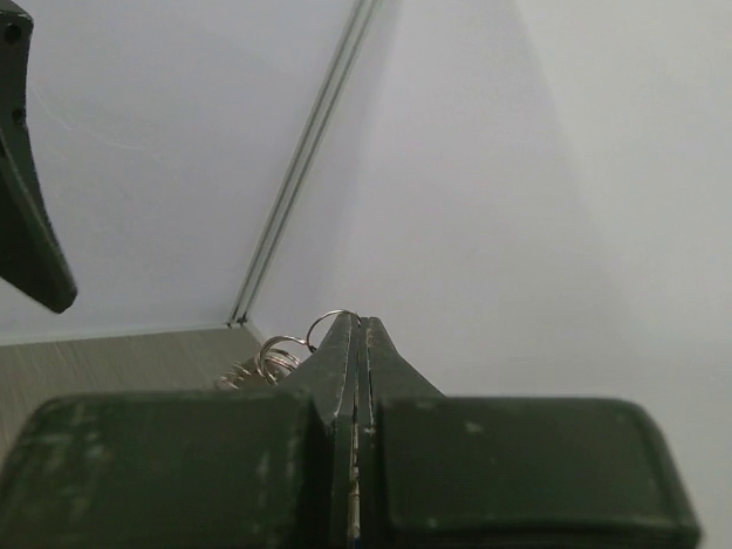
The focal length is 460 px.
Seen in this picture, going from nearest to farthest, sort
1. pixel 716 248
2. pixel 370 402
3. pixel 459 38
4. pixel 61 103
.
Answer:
pixel 370 402
pixel 716 248
pixel 61 103
pixel 459 38

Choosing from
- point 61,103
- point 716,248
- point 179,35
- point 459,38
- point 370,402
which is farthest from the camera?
point 459,38

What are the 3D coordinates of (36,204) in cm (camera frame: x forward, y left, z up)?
(19.2, 13.9, 3.0)

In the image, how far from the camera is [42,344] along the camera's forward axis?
660 millimetres

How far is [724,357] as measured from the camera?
0.472 metres

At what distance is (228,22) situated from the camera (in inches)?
25.93

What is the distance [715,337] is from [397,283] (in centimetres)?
41.6

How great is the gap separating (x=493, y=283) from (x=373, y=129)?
0.338 m

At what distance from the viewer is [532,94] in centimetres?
60.4

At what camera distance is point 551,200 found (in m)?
0.587

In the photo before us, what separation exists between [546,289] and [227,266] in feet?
1.949

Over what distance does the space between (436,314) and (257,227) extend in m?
0.410

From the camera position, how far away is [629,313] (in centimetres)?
52.8

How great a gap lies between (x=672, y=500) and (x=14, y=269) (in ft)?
0.791

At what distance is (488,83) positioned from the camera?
643mm

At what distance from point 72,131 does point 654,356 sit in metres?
0.772

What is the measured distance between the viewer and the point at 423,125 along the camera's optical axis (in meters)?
0.712

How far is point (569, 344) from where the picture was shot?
0.570 metres

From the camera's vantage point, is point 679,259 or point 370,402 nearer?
point 370,402

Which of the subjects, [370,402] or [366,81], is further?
[366,81]

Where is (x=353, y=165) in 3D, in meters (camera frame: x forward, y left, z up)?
(0.804, 0.022, 0.191)

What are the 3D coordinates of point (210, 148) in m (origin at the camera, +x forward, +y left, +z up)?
(0.745, 0.254, 0.206)
